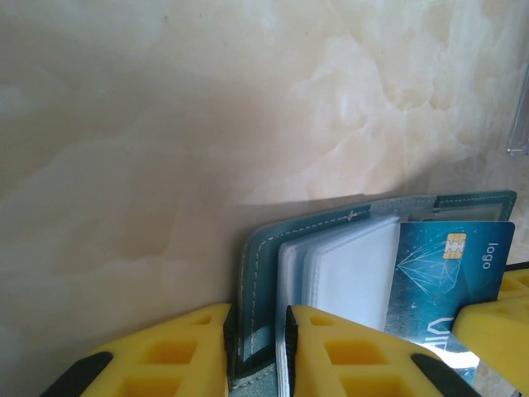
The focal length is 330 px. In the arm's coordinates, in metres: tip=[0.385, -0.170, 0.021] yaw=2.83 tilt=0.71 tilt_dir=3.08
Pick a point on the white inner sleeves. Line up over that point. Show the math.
White inner sleeves: pixel (347, 273)
Going straight down, the gripper lands at: (261, 320)
Gap right in the image ≈ 0.029 m
Gap up in the image ≈ 0.008 m
Image right, in the arm's axes = (cos(yaw), sin(yaw)) = (cos(2.83), sin(2.83)) = (-0.952, 0.307)
Image up, in the arm's axes = (-sin(yaw), cos(yaw)) = (-0.307, -0.952)
Move = gap right × image right + gap up × image up = 0.029 × (-0.952, 0.307) + 0.008 × (-0.307, -0.952) = (-0.030, 0.001) m
Target = tip + move = (0.385, -0.170) + (-0.030, 0.001) = (0.355, -0.169) m
Length of the move = √((-0.030)² + 0.001²) = 0.030 m
Lined up to begin with (within 0.02 m)? 0.030 ≥ 0.02, so no
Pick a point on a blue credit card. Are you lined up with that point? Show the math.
Blue credit card: pixel (450, 269)
Going straight down, the gripper lands at: (261, 320)
Gap right in the image ≈ 0.084 m
Gap up in the image ≈ -0.006 m (as if seen from straight overhead; perspective puts the point's pixel above the landing spot)
Image right, in the arm's axes = (cos(yaw), sin(yaw)) = (cos(2.83), sin(2.83)) = (-0.952, 0.307)
Image up, in the arm's axes = (-sin(yaw), cos(yaw)) = (-0.307, -0.952)
Move = gap right × image right + gap up × image up = 0.084 × (-0.952, 0.307) + (-0.006) × (-0.307, -0.952) = (-0.078, 0.032) m
Target = tip + move = (0.385, -0.170) + (-0.078, 0.032) = (0.307, -0.138) m
Length of the move = √((-0.078)² + 0.032²) = 0.084 m
Lined up (within 0.02 m)? 0.084 ≥ 0.02, so no
